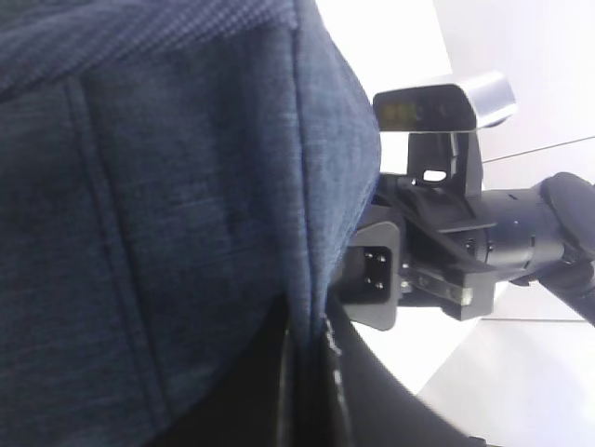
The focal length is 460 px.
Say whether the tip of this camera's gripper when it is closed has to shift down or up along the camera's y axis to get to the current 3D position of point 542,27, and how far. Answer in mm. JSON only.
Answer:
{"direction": "up", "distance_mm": 329}

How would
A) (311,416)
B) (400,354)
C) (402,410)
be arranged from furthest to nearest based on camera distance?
(400,354), (311,416), (402,410)

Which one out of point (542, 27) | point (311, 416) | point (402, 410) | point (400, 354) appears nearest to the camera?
point (402, 410)

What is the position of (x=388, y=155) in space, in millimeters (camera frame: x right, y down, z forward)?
(115, -66, 580)

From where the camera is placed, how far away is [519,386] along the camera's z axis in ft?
3.068

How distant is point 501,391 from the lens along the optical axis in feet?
3.098

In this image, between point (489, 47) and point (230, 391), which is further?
point (489, 47)

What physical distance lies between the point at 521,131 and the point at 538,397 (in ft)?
1.705

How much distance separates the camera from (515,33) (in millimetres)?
783

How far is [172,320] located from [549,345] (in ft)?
3.394

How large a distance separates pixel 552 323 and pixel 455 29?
640 mm

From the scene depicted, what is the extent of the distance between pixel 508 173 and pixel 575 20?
0.919 ft

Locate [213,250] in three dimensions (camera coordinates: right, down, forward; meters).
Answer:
(-0.021, 0.010, 0.113)

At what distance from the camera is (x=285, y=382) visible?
0.080 meters

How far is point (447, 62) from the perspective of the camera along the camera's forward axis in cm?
73.9

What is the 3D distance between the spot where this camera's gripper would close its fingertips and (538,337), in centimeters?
101.9

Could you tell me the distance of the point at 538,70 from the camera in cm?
79.2

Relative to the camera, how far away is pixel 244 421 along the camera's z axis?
66mm

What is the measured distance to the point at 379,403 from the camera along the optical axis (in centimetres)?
7.1

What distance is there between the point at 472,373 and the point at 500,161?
0.460 meters

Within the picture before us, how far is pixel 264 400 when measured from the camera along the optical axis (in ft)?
0.236

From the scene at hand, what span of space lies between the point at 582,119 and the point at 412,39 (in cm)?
35.3

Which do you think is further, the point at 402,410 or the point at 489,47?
the point at 489,47

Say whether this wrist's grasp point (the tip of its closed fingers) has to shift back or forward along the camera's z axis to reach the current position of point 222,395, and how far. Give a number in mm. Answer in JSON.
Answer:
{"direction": "back", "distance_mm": 47}

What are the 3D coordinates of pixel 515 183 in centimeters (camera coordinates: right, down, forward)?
(42.0, -4.7, 88.6)

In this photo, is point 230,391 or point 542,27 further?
point 542,27

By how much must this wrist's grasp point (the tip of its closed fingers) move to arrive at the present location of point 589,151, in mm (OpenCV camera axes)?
(502, -130, 676)
